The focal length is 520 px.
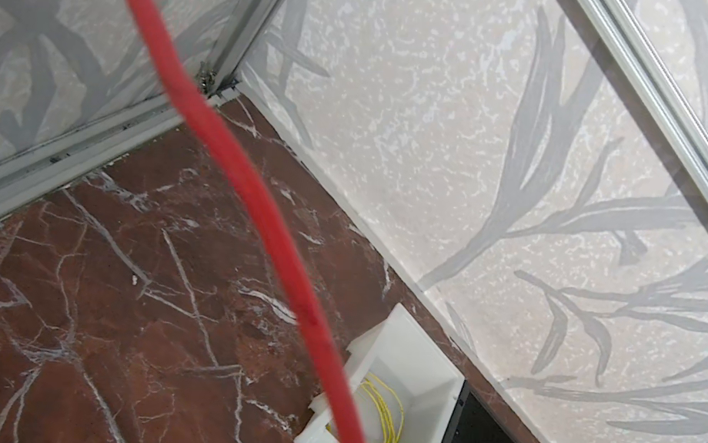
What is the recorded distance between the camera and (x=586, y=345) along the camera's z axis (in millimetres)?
698

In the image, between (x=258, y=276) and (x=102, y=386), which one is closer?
(x=102, y=386)

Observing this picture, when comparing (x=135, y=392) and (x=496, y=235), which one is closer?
(x=135, y=392)

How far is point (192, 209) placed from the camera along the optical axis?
1.909ft

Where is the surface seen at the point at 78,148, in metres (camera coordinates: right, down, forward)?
(-0.279, -0.065, 0.578)

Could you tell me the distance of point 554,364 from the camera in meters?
0.735

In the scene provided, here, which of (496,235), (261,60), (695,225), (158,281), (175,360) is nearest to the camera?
(175,360)

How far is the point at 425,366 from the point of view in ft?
1.971

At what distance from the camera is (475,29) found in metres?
0.595

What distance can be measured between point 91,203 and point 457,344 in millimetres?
515

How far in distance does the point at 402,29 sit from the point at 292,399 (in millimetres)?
411

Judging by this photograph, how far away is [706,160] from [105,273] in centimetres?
59.0

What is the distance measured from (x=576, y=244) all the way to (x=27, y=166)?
607 mm

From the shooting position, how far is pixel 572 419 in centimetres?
76.2

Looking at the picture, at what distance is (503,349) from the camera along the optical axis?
2.500ft

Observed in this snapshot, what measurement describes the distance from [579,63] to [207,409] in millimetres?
502

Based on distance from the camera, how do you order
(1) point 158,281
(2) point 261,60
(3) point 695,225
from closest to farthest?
(1) point 158,281, (3) point 695,225, (2) point 261,60

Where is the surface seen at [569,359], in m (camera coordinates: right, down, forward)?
(0.321, 0.191, 0.720)

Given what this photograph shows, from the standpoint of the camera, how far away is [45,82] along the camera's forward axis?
1.652 feet

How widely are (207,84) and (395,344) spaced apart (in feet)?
1.345

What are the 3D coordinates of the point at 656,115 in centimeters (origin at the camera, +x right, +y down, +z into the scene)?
(30.2, -9.6, 50.6)

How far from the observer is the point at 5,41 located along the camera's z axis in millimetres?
429

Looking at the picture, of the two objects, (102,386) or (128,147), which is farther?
(128,147)
